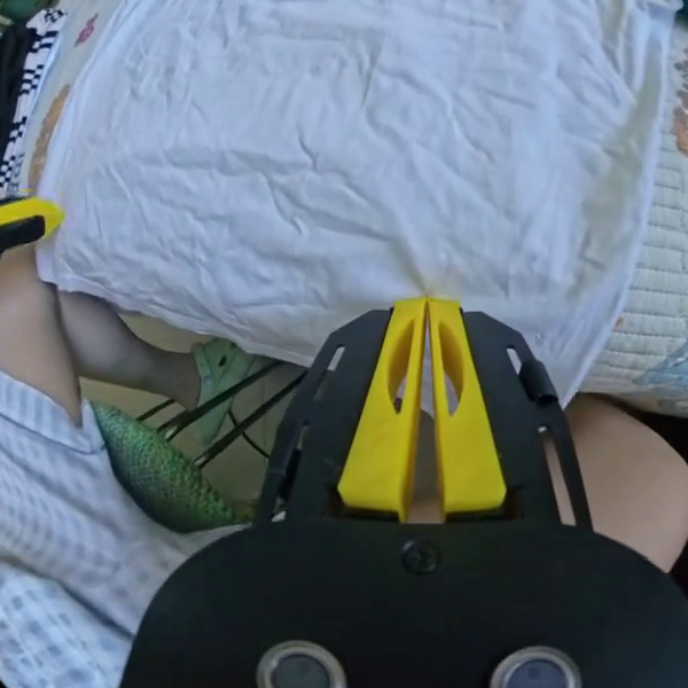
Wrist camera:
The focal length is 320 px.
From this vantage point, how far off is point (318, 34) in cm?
15.4 cm
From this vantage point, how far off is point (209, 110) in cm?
18.9 cm
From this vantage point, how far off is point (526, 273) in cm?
15.2 cm
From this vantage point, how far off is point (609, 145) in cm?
12.0 cm
